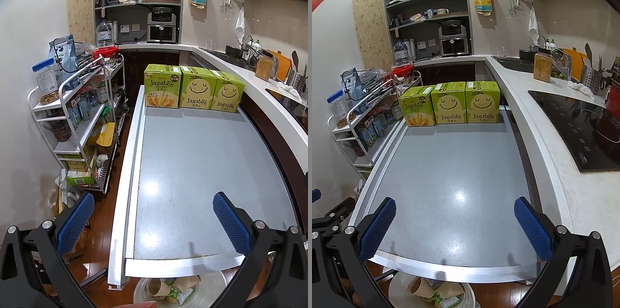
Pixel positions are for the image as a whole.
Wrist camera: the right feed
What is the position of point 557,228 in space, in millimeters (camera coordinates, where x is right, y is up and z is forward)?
(55, -43, 66)

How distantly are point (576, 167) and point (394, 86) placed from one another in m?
1.021

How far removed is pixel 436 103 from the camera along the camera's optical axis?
0.423m

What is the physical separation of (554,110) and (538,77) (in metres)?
0.315

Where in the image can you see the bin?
(397, 289)

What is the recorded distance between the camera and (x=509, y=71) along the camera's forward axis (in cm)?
57.1

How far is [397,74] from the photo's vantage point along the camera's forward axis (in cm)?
95.9

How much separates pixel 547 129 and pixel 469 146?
211 millimetres

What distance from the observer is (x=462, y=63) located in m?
1.176

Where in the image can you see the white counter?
(581, 193)

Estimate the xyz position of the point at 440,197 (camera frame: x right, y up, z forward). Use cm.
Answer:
(-5.1, -8.8, 28.5)

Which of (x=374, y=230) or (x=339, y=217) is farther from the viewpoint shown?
(x=339, y=217)

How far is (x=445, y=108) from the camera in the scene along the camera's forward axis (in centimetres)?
43.5

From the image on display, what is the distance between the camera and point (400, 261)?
183mm

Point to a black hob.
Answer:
(591, 128)

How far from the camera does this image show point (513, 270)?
0.557ft

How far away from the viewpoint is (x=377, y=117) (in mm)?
772

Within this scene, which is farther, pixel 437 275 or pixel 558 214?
pixel 437 275

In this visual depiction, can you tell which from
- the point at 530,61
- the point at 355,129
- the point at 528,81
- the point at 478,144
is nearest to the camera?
the point at 478,144

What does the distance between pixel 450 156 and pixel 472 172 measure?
0.076 metres
